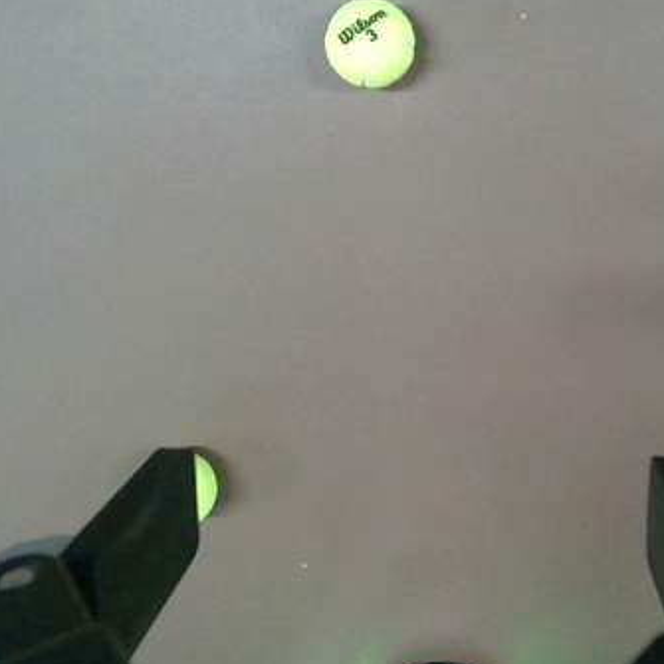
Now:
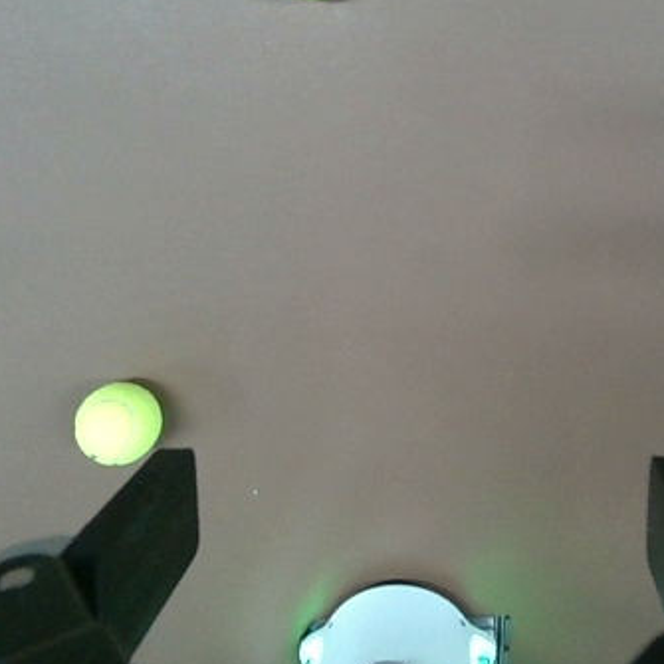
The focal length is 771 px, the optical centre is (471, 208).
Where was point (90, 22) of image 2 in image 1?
[168, 109]
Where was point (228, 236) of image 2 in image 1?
[287, 311]
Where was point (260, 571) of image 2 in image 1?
[306, 648]
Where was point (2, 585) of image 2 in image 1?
on the gripper
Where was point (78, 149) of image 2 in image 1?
[151, 226]
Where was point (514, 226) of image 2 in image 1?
[562, 305]
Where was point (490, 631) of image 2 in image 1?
out of view
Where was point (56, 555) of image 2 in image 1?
on the gripper
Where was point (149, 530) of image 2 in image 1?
on the gripper
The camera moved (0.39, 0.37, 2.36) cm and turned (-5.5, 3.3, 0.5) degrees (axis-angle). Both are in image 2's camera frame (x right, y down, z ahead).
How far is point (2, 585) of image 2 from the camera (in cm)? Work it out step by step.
Same point in image 1: it moves with the camera, so can't triangulate
Depth ≈ 10.1 cm
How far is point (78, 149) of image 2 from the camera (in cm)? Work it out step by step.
Same point in image 1: (151, 226)
Lens distortion: small
Corrected for the turn = (151, 226) rotated by (5.5, -3.3, -0.5) degrees = (97, 154)
Disparity in x = 97 − 78 = 19 px
Pixels from centre = 97 − 471 = -374 px
Depth = (focal length × move right − pixels from centre × move ahead) ÷ disparity = (771 × 0.39 − (-374) × 2.36) ÷ 19 = (300.69 − (-882.64)) ÷ 19 = 1183.33 ÷ 19 = 62.3 cm
